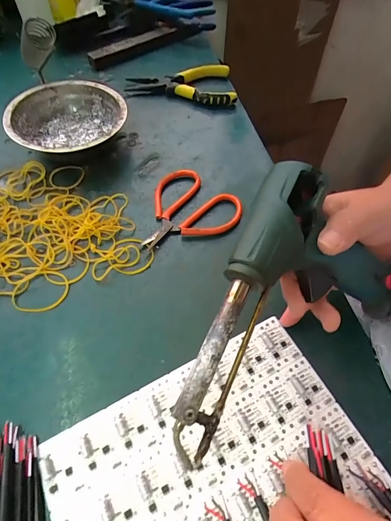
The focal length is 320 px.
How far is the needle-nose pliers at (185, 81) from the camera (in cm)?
43.6
